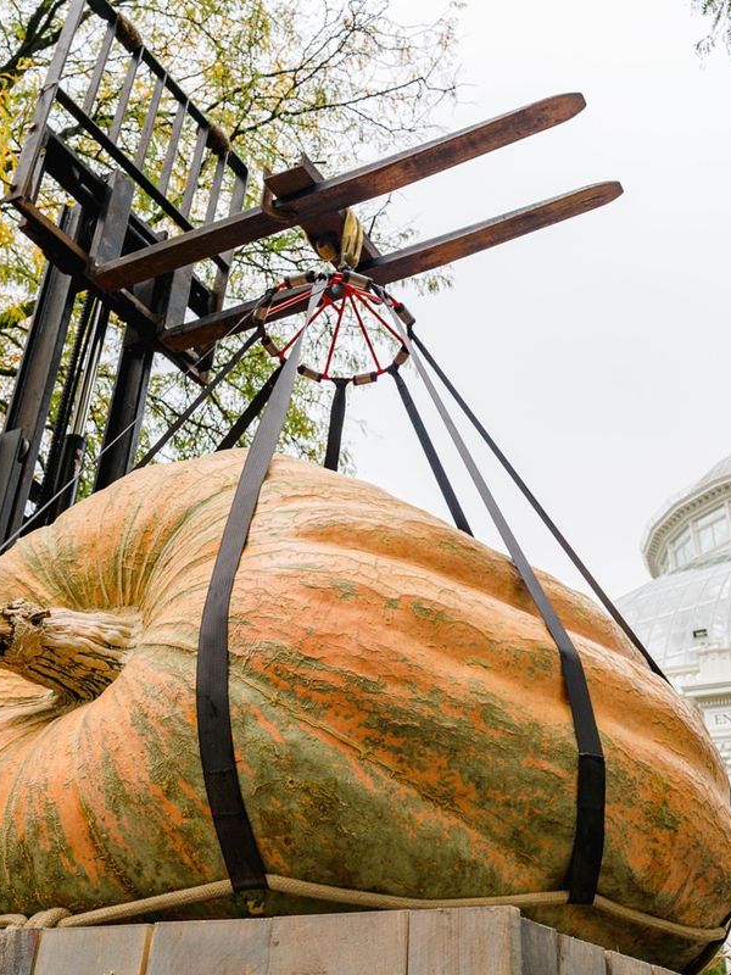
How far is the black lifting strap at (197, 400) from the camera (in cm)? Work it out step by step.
Edges: (259, 333), (137, 469)
True size ≈ 38.6 cm
Size in pixels = √((259 - 137)² + (469 - 333)²) = 183 px
Focal length ≈ 1030 px
Distance from the camera = focal length · true size / size in pixels = 1030 · 38.6 / 183 = 217.3 cm
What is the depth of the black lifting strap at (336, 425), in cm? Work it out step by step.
Edges: (342, 379), (330, 470)
True size ≈ 21.5 cm
Size in pixels = √((342 - 330)² + (470 - 379)²) = 92 px
Distance from the camera = focal length · true size / size in pixels = 1030 · 21.5 / 92 = 240.7 cm
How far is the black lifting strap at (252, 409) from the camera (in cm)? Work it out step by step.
Edges: (281, 367), (218, 451)
True size ≈ 23.7 cm
Size in pixels = √((281 - 218)² + (451 - 367)²) = 105 px
Distance from the camera = focal length · true size / size in pixels = 1030 · 23.7 / 105 = 232.5 cm
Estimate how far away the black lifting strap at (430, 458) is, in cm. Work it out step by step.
Edges: (393, 367), (466, 533)
True size ≈ 38.3 cm
Size in pixels = √((466 - 393)² + (533 - 367)²) = 181 px
Distance from the camera = focal length · true size / size in pixels = 1030 · 38.3 / 181 = 218.0 cm
